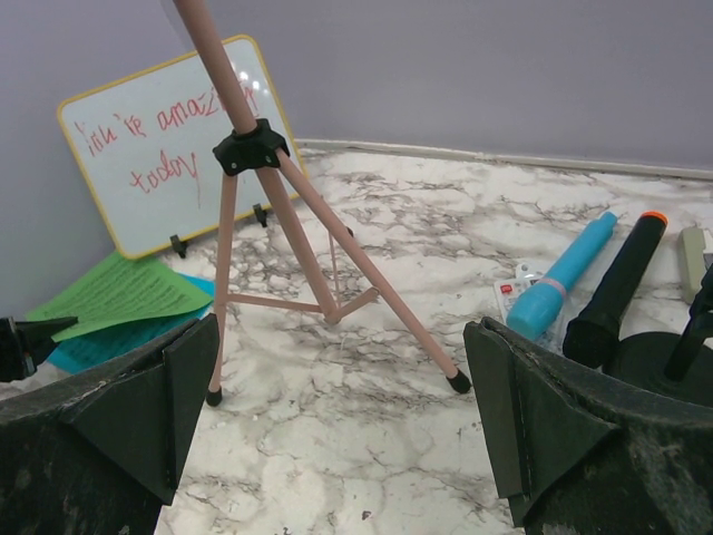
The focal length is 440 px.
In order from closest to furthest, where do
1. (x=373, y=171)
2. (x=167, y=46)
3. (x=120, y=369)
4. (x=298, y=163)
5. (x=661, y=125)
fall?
(x=120, y=369), (x=661, y=125), (x=298, y=163), (x=373, y=171), (x=167, y=46)

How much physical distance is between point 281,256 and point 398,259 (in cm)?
19.1

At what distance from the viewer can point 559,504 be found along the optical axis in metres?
0.08

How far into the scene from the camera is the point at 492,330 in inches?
4.96

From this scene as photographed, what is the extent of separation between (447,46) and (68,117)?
620 mm

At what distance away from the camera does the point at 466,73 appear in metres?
0.68

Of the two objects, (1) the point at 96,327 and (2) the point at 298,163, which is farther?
(2) the point at 298,163

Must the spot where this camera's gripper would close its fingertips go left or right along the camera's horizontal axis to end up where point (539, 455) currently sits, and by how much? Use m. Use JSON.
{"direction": "right", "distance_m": 0.044}

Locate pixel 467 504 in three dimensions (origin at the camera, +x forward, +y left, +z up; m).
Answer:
(0.397, -0.098, -0.214)

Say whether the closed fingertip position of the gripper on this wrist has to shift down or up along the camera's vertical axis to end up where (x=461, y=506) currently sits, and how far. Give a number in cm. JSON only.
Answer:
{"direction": "down", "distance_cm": 19.7}

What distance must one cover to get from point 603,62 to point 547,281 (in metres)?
0.32

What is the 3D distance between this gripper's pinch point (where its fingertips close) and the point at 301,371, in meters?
0.41

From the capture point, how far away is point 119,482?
0.09 meters

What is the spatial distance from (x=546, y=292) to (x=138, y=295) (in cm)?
61.1

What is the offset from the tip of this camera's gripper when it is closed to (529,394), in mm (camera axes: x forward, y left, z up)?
(-52, -44, -8)

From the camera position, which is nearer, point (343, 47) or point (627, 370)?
point (627, 370)

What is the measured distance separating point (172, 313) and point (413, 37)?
55.9cm

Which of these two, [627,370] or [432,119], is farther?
[432,119]

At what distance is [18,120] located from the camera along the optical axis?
694 mm

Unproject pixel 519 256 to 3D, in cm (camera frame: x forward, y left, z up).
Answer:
(58.0, -21.3, 1.8)

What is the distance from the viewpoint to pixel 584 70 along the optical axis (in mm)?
597

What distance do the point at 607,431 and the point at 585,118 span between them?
69.8 centimetres

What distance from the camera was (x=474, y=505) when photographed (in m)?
0.40

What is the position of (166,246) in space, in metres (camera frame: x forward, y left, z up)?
(0.747, 0.332, 0.041)

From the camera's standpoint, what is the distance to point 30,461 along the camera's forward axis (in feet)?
0.21

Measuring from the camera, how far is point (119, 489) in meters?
0.09

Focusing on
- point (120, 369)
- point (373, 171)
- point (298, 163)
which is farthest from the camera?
point (373, 171)
